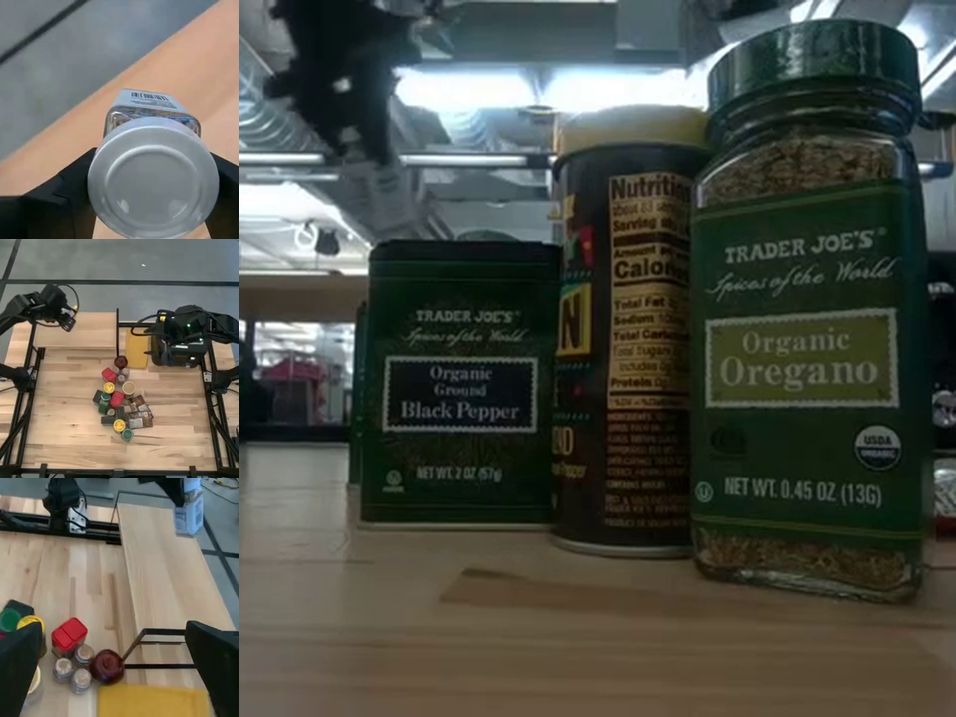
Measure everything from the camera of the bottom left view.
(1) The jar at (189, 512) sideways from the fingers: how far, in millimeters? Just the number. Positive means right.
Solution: 159
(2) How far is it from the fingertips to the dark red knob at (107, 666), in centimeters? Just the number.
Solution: 31.8
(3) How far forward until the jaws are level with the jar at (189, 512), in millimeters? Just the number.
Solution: 322
